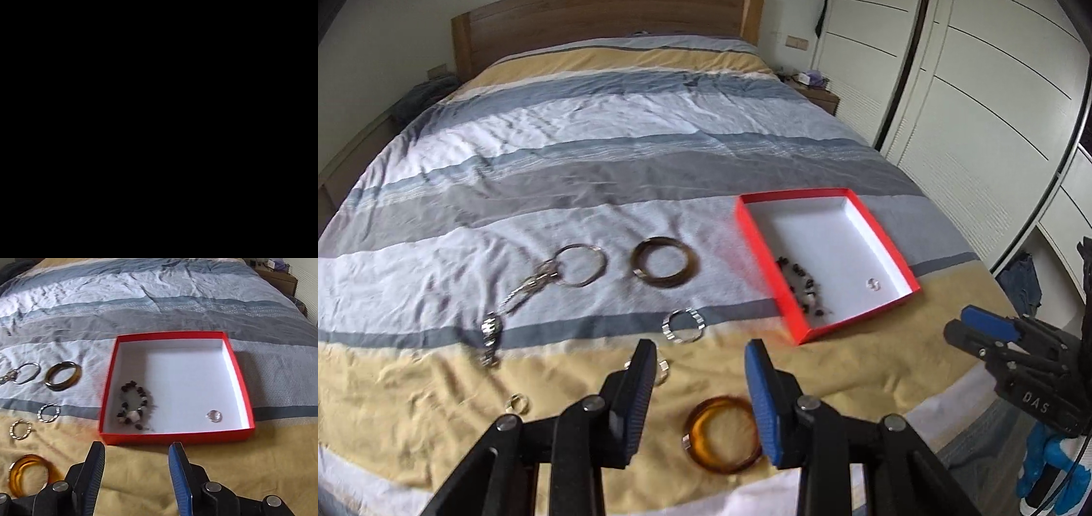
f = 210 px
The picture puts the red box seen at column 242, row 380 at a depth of 29 cm.
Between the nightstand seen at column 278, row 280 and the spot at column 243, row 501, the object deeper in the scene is the nightstand seen at column 278, row 280.
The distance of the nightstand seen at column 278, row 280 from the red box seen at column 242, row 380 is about 156 cm.
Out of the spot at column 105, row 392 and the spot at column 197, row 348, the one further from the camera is the spot at column 197, row 348.
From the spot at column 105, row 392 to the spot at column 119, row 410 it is 4 cm.
